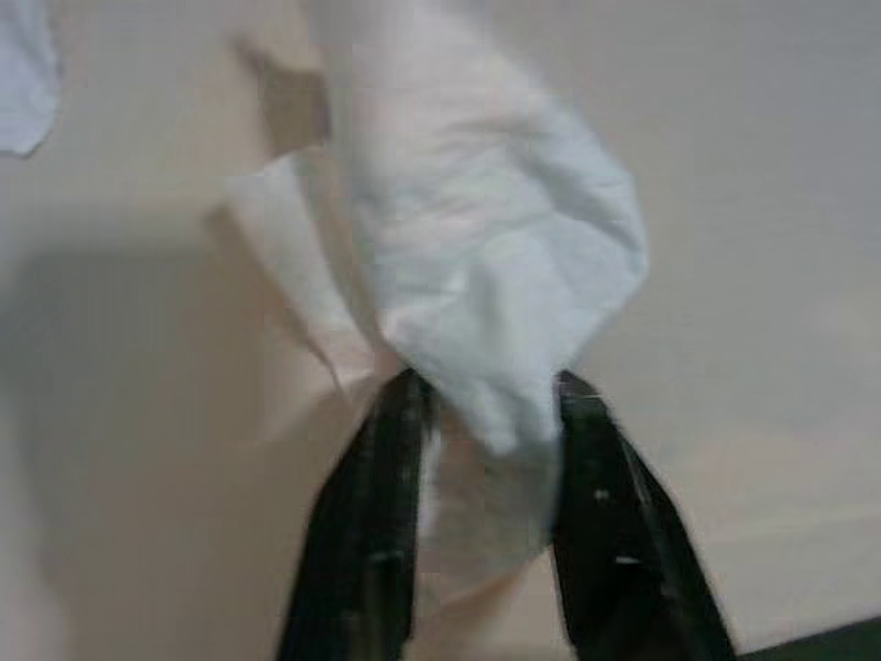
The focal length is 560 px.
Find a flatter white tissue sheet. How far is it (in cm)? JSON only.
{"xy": [490, 216], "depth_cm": 9.0}
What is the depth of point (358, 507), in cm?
7.1
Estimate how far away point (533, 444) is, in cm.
8.5
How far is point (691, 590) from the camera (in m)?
0.07
